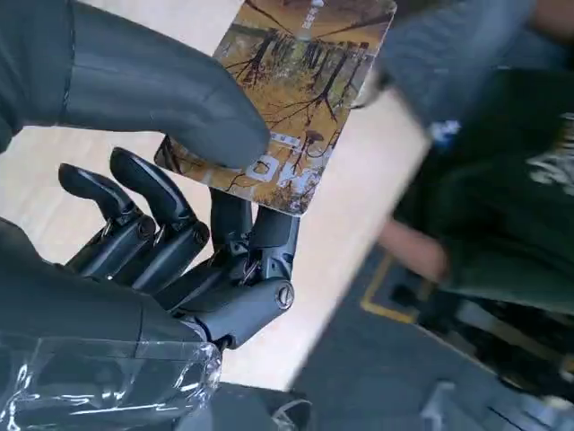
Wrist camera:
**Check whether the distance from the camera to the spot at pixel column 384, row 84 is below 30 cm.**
Nope.

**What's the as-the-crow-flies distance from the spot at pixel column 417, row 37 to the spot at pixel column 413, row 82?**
5.0 cm.

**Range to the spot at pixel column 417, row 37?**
45.1 cm.

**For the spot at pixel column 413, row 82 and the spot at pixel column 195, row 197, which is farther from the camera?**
The spot at pixel column 413, row 82.

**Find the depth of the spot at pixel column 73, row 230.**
29.3 cm.

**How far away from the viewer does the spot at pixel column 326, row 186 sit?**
46.1 cm.

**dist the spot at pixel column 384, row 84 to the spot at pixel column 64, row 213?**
37.3 cm.

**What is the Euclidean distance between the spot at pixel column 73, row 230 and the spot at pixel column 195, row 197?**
10.8 cm.

